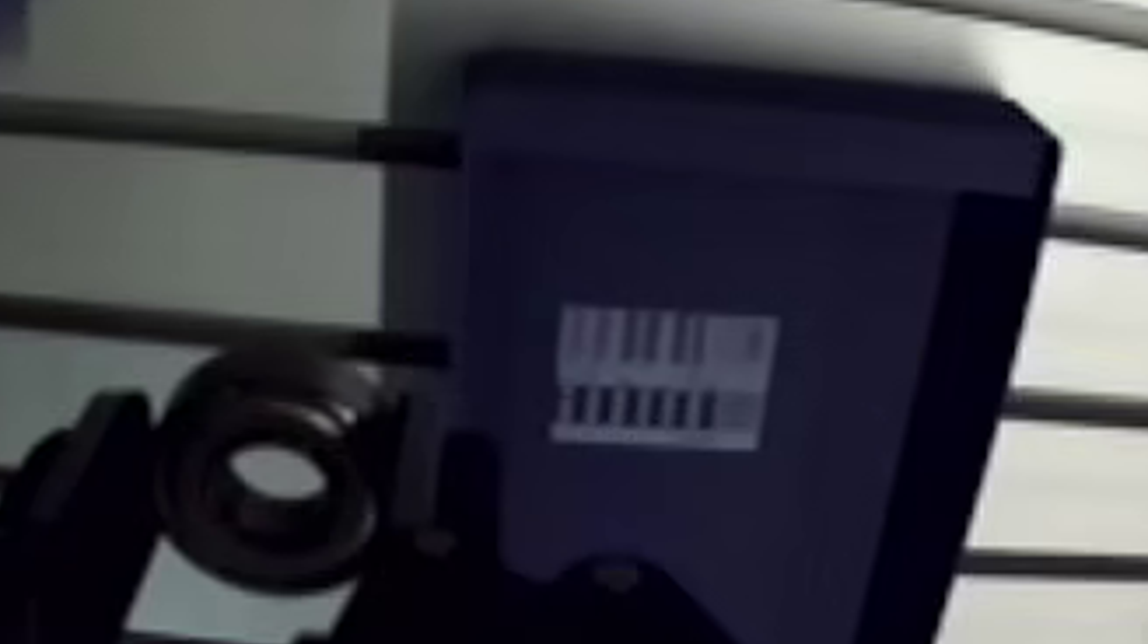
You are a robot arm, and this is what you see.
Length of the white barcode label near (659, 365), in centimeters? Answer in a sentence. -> The length of the white barcode label near (659, 365) is about 5.0 centimeters.
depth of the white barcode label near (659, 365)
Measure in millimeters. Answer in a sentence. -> The estimated depth of the white barcode label near (659, 365) from the camera is 311 millimeters.
